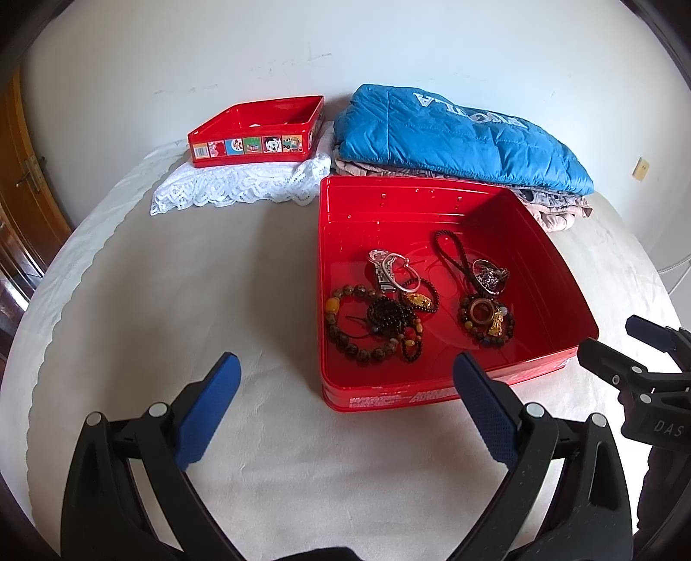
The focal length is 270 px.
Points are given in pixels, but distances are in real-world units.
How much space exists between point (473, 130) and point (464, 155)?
63 millimetres

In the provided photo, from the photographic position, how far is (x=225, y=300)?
0.249 meters

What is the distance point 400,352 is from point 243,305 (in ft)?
0.508

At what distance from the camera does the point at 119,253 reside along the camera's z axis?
0.963ft

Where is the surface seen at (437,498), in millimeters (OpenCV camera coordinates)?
(68, 161, 143)

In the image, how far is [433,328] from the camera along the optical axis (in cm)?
23.8

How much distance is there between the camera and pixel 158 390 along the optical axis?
18.4 cm

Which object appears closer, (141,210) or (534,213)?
(534,213)

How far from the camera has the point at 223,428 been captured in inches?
6.81

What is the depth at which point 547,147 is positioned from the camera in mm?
315

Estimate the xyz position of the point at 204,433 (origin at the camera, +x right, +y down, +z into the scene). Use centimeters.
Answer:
(-4.8, 5.0, 7.0)

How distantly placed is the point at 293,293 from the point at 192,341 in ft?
0.367

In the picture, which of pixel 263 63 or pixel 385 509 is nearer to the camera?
pixel 385 509

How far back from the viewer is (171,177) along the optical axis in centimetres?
37.1

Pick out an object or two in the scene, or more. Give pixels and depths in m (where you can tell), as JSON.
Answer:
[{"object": "red tin", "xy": [432, 397], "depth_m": 0.173}, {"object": "cream bed", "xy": [173, 302], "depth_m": 0.245}, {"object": "jewelry", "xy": [415, 302], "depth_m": 0.247}, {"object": "white wall", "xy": [346, 43]}, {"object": "wooden door", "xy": [22, 173]}]

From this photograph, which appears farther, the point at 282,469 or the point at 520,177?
the point at 520,177

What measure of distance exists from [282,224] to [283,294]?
11.1 centimetres

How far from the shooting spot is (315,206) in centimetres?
34.9
